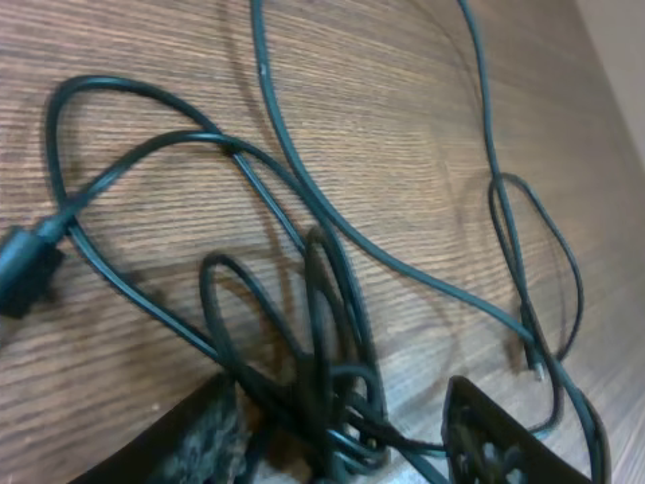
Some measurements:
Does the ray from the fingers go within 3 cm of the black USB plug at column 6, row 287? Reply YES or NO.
NO
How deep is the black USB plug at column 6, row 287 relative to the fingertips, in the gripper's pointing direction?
About 0.6 cm
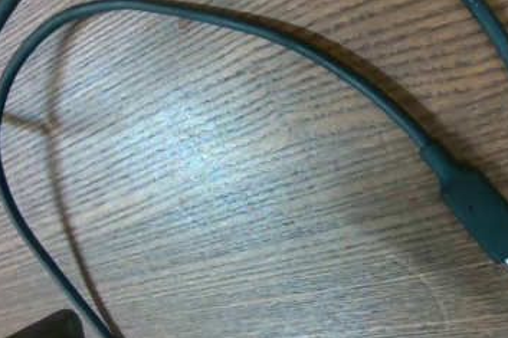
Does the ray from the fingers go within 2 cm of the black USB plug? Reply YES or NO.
NO
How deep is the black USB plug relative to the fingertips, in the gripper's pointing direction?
About 3.2 cm
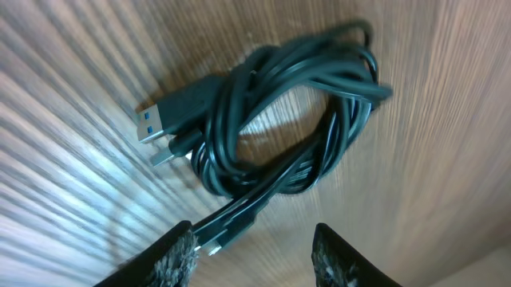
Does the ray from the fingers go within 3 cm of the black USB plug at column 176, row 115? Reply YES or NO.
NO
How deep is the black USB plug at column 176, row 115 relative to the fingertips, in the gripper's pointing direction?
About 2.3 cm
